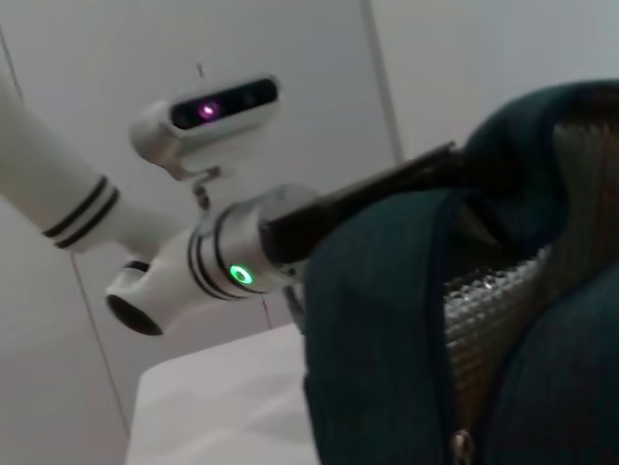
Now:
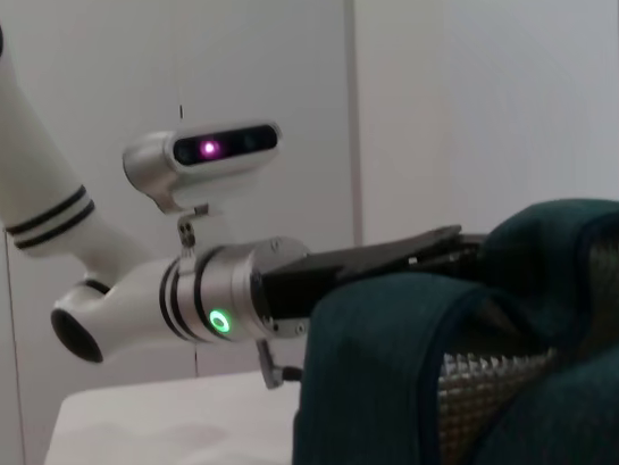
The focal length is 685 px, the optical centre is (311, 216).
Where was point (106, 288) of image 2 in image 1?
[146, 266]
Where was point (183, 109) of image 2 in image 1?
[200, 73]
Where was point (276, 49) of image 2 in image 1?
out of view
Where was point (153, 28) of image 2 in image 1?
out of view
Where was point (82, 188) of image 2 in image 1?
[103, 177]
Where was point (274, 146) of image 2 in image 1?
[275, 98]
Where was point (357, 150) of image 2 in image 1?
[380, 78]
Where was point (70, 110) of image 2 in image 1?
[94, 97]
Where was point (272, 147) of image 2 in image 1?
[273, 100]
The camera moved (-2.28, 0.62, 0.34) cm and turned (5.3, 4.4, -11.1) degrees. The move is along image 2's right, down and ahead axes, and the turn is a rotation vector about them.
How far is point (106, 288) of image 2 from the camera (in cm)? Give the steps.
Match in image 1: (146, 266)
Lens distortion: small
Corrected for the turn = (146, 266) rotated by (-5.3, -4.4, 11.1) degrees = (75, 293)
Disparity in x = 75 - 106 = -31 px
Pixels from centre = 75 - 311 = -236 px
Depth = (focal length * move right - pixels from centre * move ahead) / disparity = (685 * (-2.28) - (-236) * 0.34) / (-31) = (-1561.8 - (-80.24)) / (-31) = -1481.56 / (-31) = 47.8 cm
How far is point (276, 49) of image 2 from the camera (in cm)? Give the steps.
Match in image 1: out of view, so can't triangulate
Depth ≈ 143.5 cm
